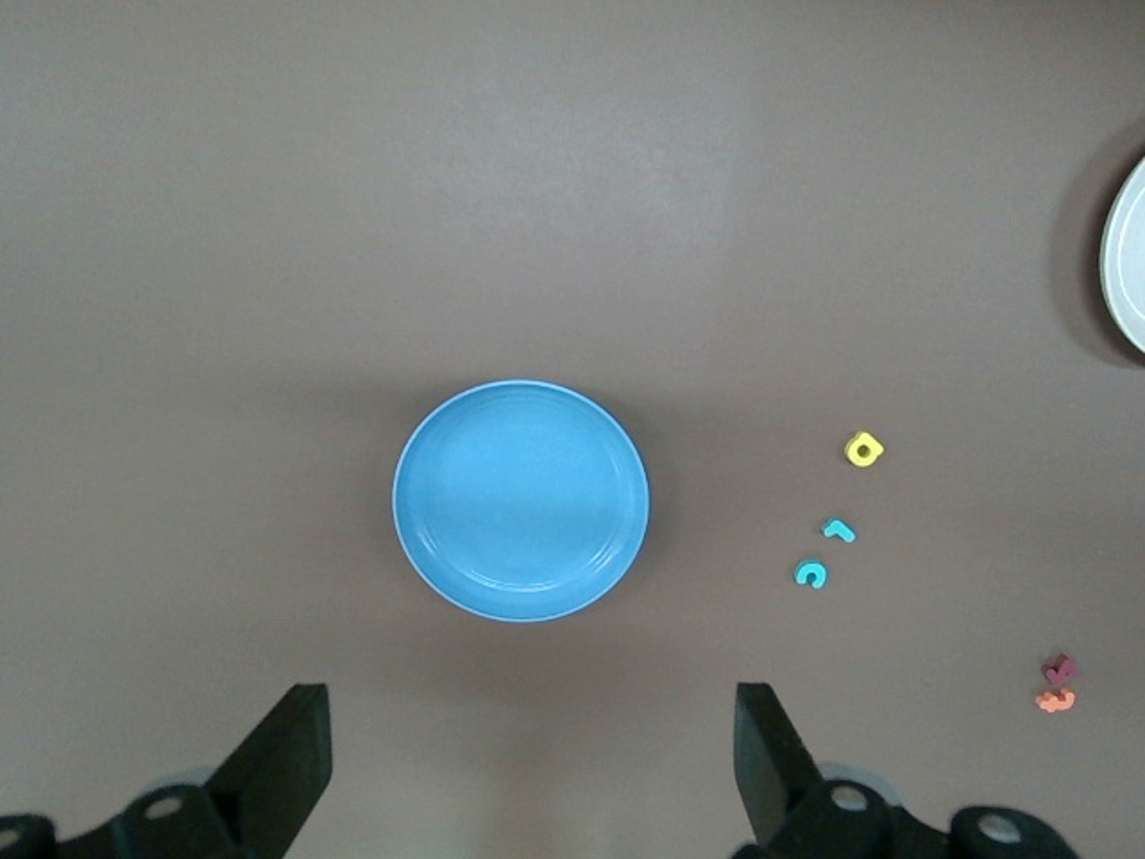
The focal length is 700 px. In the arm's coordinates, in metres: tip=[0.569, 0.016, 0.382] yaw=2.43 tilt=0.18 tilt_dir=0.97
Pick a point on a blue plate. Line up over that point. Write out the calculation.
Blue plate: pixel (519, 482)
Where the gripper would land: (553, 390)
Gap right in the image ~ -0.030 m
Gap up in the image ~ -0.077 m
Image right, in the arm's axes = (cos(yaw), sin(yaw)) = (cos(2.43), sin(2.43)) = (-0.757, 0.653)
Image up, in the arm's axes = (-sin(yaw), cos(yaw)) = (-0.653, -0.757)
Move = gap right * image right + gap up * image up = -0.030 * (-0.757, 0.653) + (-0.077) * (-0.653, -0.757) = (0.073, 0.039) m
Goal = tip + move = (0.569, 0.016) + (0.073, 0.039) = (0.642, 0.055) m
Length of the move = sqrt(0.073**2 + 0.039**2) = 0.083 m
Lined up before moving (within 0.02 m)? 0.083 >= 0.02, so no
